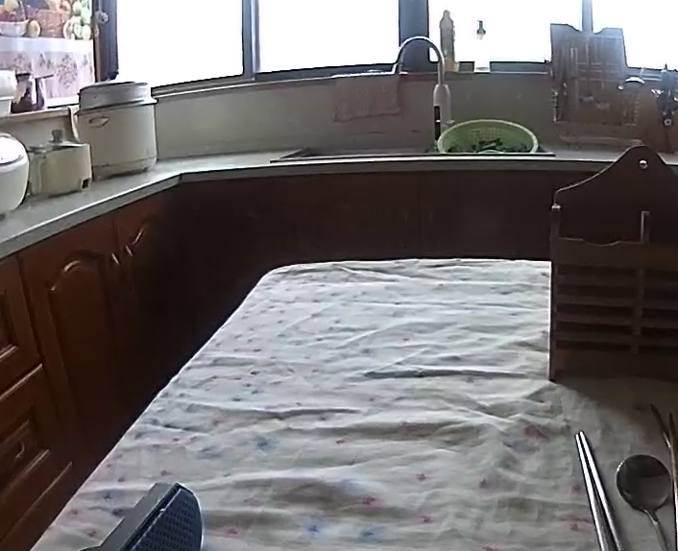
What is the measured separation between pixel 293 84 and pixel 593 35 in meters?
1.081

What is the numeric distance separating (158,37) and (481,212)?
1.674m

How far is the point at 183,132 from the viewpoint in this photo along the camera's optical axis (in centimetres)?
228.3

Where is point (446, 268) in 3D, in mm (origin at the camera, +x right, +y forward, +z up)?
(135, 745, 10)

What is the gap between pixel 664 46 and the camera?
195.1 centimetres

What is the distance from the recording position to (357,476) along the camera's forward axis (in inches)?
13.78

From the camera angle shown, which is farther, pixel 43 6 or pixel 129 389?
pixel 43 6

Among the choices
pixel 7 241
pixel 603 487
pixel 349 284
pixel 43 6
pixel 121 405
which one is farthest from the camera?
pixel 43 6

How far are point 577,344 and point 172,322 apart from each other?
1419 mm

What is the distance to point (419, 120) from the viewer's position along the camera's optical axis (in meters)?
2.036

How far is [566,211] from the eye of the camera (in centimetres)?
46.5

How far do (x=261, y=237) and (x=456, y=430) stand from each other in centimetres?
136.3

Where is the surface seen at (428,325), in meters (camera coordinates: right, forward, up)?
(0.087, 0.574, -0.049)

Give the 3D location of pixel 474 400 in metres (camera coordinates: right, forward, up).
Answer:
(0.099, 0.424, -0.093)

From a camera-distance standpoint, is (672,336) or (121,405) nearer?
(672,336)

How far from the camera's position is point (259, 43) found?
2310mm

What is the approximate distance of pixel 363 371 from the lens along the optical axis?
491 millimetres

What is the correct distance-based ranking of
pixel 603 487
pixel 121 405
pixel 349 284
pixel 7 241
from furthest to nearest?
pixel 121 405, pixel 7 241, pixel 349 284, pixel 603 487

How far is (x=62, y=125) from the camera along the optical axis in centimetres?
190.7

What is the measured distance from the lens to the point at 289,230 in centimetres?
167.5

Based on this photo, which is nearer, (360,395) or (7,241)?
(360,395)

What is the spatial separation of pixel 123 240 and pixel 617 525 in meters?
1.366

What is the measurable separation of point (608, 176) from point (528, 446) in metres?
0.237
